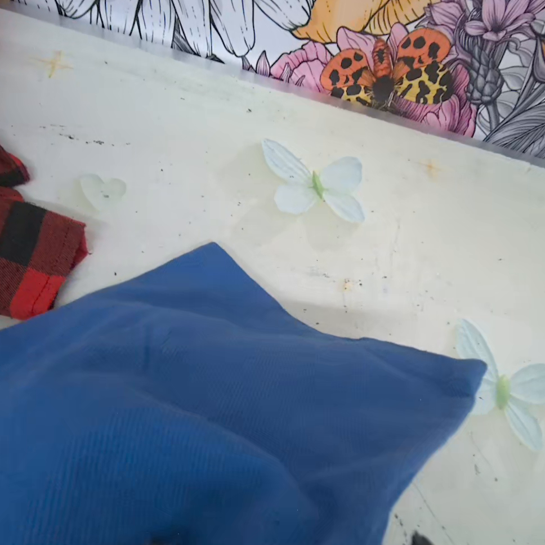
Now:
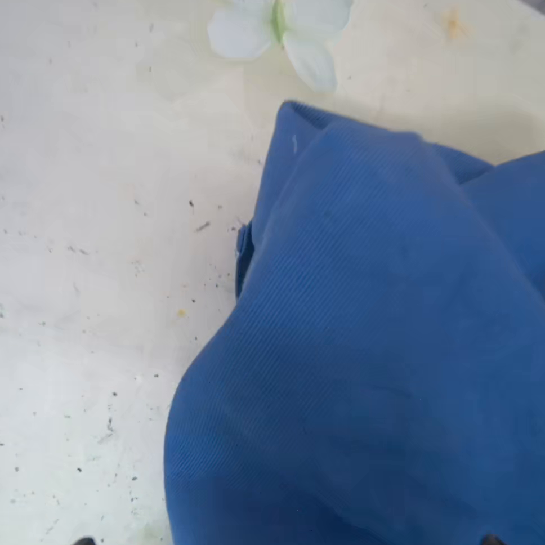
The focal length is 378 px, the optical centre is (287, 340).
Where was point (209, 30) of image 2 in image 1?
[275, 199]
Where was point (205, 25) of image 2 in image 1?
[272, 197]
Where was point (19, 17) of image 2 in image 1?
[159, 213]
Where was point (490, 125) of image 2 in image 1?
[476, 224]
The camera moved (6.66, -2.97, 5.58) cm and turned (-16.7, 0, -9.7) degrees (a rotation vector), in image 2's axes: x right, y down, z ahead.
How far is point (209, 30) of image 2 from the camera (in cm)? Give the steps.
Match in image 1: (275, 199)
Lens distortion: small, but non-square pixels can throw off triangulation
Estimated depth ≈ 23.6 cm
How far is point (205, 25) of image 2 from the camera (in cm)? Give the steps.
Match in image 1: (272, 197)
Lens distortion: small, but non-square pixels can throw off triangulation
Estimated depth ≈ 23.6 cm
